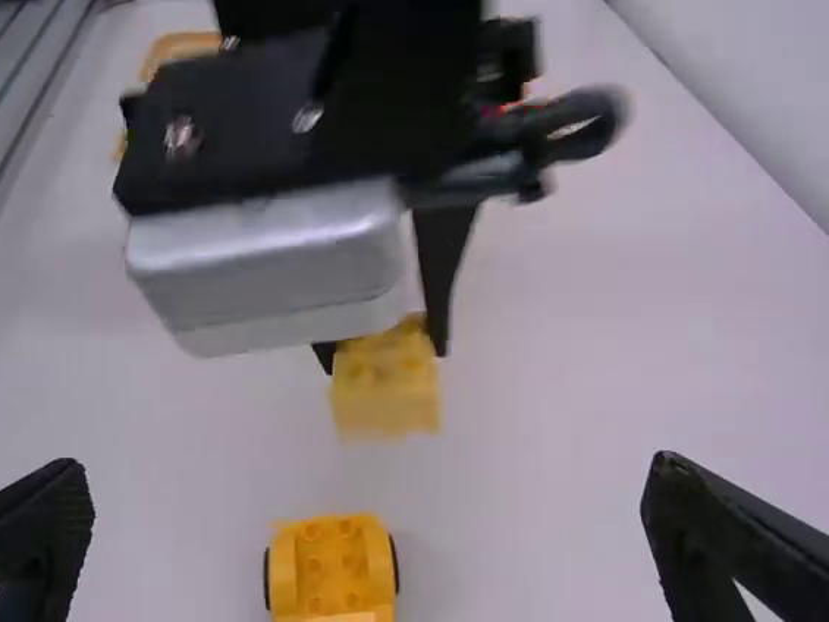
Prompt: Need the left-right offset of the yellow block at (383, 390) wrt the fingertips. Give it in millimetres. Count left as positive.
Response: -6

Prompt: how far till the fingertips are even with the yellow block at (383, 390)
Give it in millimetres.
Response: 72

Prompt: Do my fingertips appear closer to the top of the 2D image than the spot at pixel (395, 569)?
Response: yes

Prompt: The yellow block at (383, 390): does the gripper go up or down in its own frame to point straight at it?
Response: down

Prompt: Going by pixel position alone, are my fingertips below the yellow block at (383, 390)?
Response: yes

